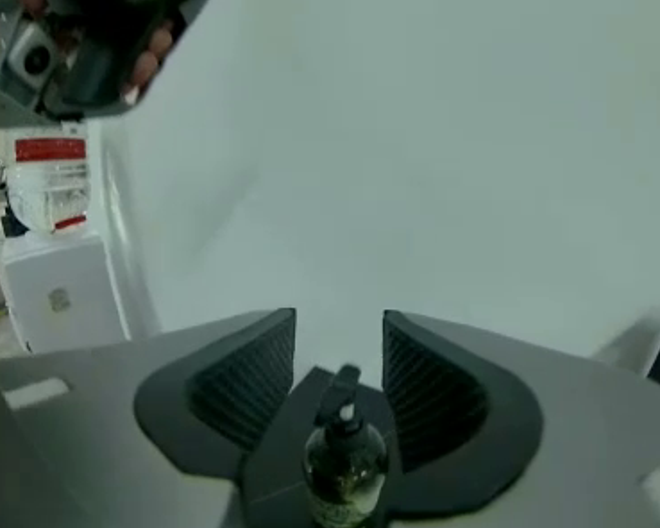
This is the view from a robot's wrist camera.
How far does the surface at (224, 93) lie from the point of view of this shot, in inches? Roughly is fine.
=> 14
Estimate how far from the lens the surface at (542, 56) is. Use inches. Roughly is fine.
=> 6
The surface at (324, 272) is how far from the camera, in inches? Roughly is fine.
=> 14
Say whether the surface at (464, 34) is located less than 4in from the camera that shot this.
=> no
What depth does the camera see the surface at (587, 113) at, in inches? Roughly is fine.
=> 6
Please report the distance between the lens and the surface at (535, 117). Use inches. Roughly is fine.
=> 7
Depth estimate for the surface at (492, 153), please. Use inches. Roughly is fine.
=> 9
